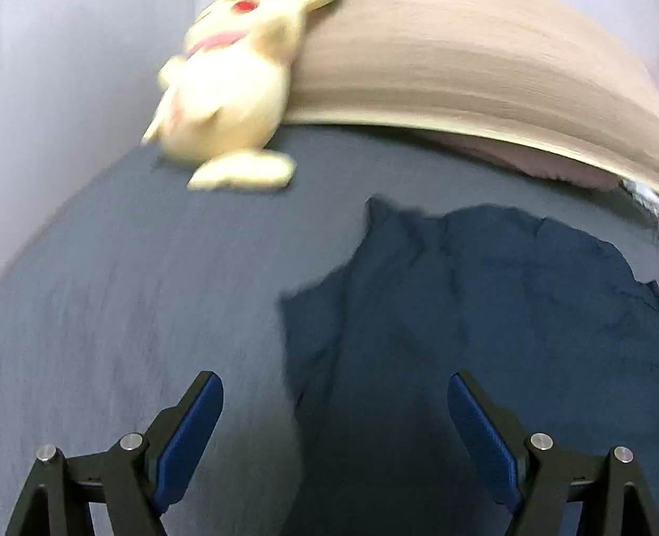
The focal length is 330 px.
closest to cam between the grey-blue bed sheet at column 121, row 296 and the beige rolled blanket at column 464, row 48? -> The grey-blue bed sheet.
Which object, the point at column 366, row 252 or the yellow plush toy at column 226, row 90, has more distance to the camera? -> The yellow plush toy at column 226, row 90.
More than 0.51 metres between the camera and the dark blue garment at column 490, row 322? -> No.
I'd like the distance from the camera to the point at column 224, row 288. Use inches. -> Approx. 9.4 inches.
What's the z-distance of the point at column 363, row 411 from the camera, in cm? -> Approx. 17.0 centimetres.
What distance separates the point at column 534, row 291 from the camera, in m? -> Approx. 0.226 metres.
